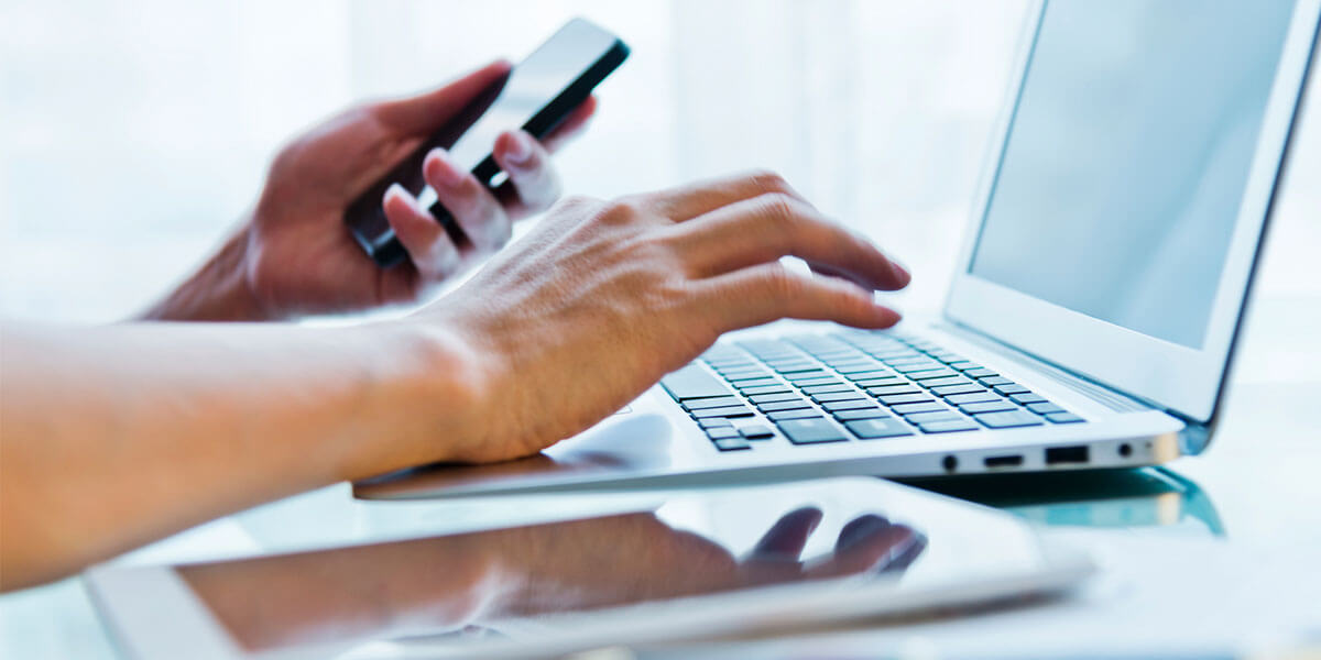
how far away is the black smartphone seen at column 487, row 119 from the camera in this shot
(Unit: centimeters) Return JSON.
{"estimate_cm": 59.5}

